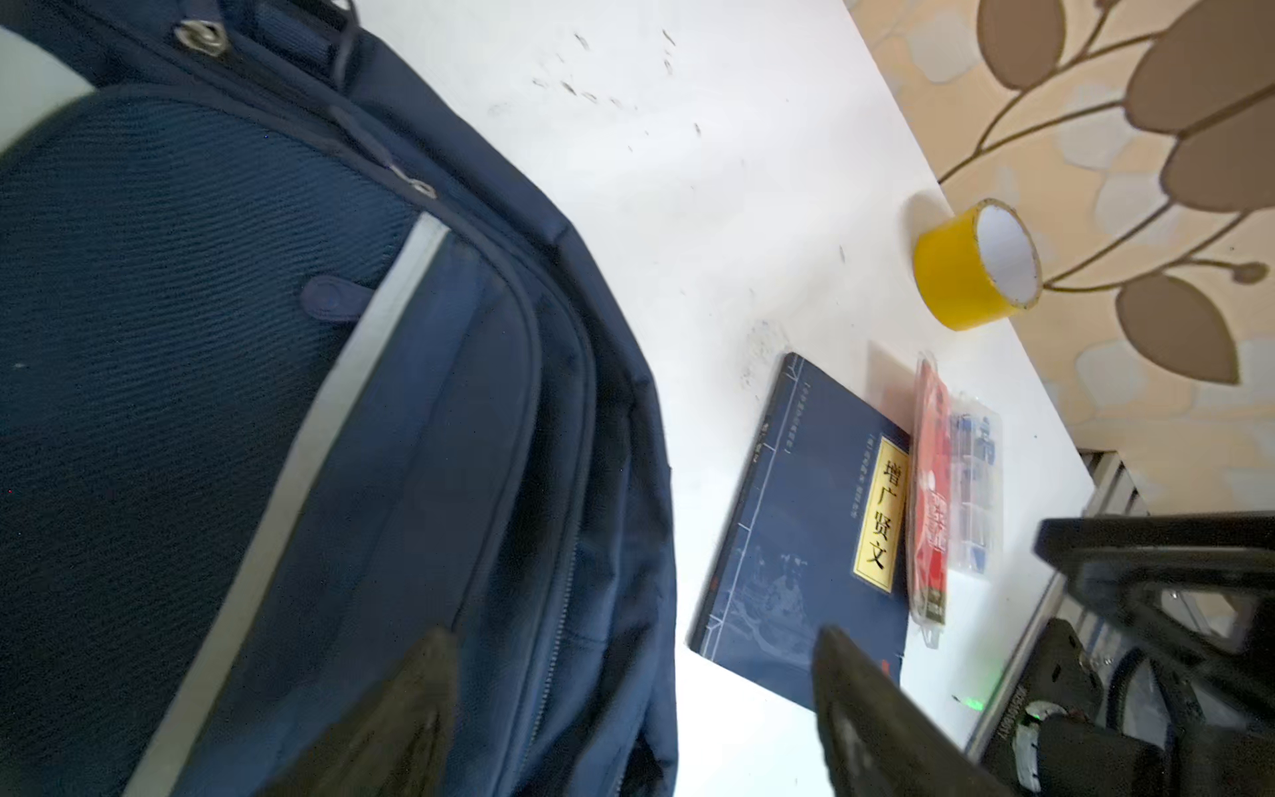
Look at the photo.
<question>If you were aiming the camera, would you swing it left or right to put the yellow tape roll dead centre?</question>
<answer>right</answer>
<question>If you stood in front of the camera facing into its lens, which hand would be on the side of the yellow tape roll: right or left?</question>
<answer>left</answer>
